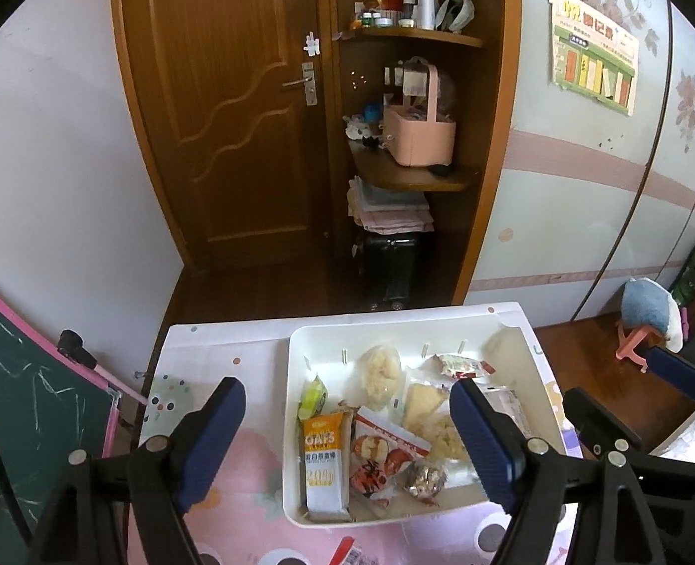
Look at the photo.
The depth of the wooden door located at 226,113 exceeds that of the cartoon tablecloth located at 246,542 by 0.822 m.
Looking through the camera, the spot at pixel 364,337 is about 0.409 m away.
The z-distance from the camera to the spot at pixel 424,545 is 0.251 m.
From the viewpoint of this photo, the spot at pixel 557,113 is 0.580 m away.
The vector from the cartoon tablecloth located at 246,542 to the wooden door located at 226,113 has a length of 1.373 m.
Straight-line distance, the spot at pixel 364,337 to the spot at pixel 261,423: 0.187 m.
